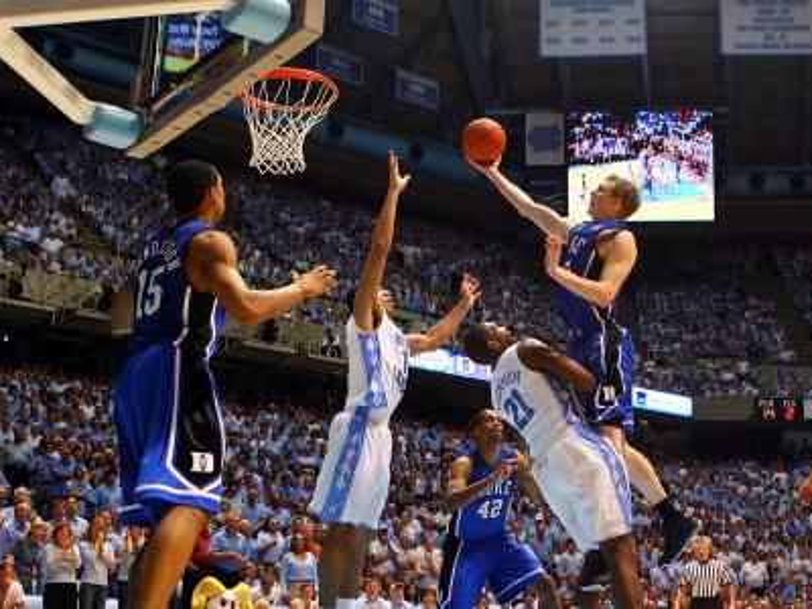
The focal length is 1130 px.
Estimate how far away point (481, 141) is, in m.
7.012
